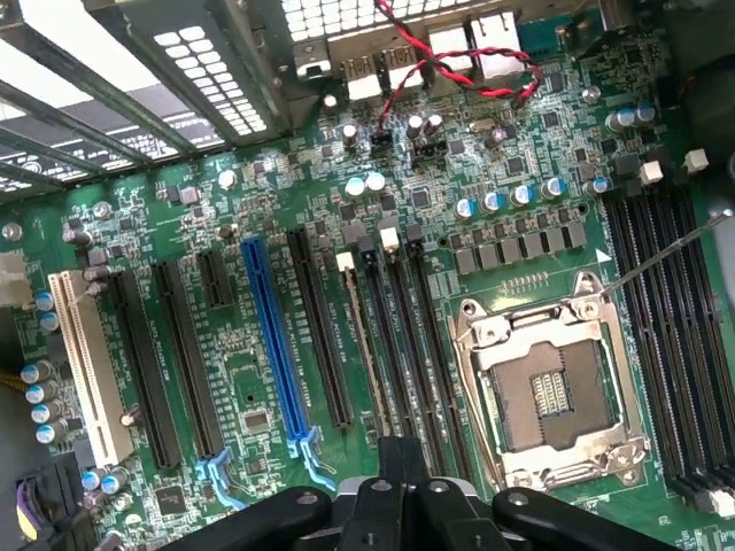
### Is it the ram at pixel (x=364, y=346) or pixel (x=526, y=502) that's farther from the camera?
the ram at pixel (x=364, y=346)

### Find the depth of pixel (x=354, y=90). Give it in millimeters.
190 millimetres

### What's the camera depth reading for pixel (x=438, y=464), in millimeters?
207 millimetres

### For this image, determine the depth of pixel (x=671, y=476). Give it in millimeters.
207 millimetres

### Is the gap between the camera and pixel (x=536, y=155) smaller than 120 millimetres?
no

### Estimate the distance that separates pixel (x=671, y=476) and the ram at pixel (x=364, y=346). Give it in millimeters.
154 millimetres

